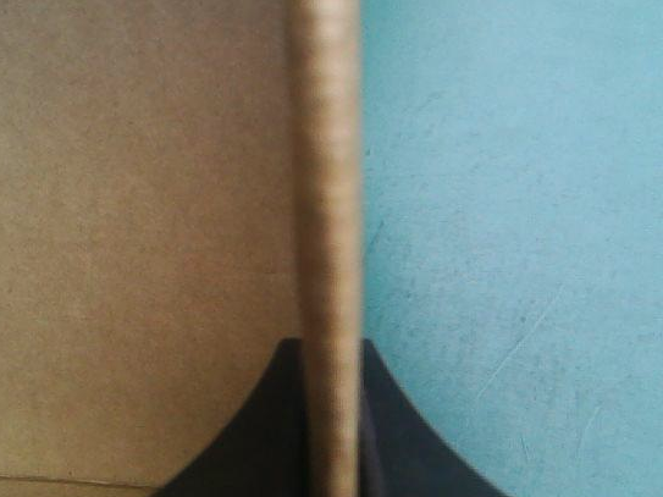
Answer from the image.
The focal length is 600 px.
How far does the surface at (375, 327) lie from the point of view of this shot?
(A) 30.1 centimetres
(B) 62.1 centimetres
A
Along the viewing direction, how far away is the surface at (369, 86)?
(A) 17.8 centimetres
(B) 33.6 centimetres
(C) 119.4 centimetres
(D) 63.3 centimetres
B
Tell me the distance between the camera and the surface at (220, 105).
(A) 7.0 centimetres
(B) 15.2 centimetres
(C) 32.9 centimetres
B
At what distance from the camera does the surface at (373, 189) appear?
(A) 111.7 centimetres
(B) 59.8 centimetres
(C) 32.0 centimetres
C
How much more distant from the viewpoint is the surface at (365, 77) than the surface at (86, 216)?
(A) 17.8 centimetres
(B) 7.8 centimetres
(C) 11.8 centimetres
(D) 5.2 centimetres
A
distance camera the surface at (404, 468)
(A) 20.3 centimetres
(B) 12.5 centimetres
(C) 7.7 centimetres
C
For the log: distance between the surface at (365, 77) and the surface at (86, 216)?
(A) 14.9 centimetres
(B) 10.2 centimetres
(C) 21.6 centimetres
C
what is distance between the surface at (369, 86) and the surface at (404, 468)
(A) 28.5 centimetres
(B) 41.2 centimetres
A
